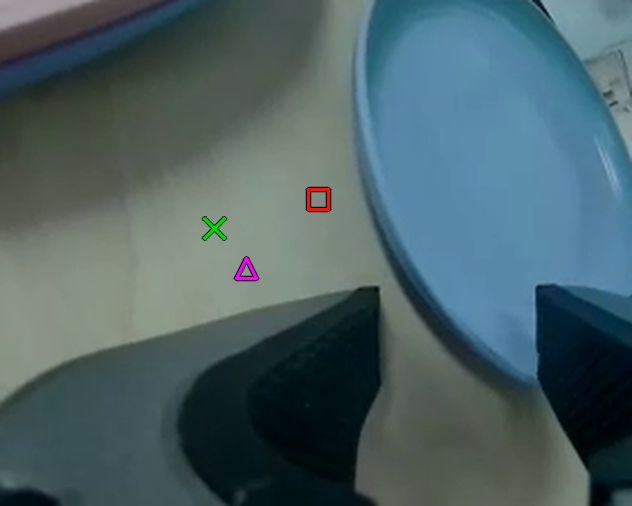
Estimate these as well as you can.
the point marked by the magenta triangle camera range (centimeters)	11.6
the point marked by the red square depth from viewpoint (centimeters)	12.8
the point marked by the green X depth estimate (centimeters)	11.4
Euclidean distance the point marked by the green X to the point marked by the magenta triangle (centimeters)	1.6
